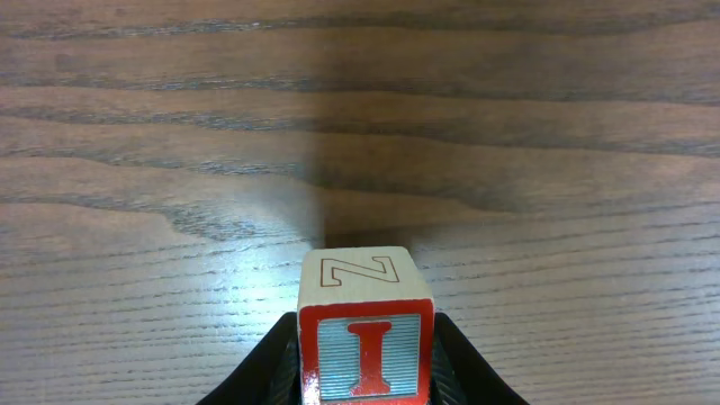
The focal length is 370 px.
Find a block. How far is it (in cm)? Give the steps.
Location: (366, 305)
Endpoints: (298, 325), (432, 325)
Span in pixels = 432 - 298 = 134 px
Real span ≈ 2.9 cm
Depth = focal length * real span / span in pixels = 370 * 2.9 / 134 = 8.0 cm
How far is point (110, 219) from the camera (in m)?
0.12
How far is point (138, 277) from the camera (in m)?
0.12
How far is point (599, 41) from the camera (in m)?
0.10
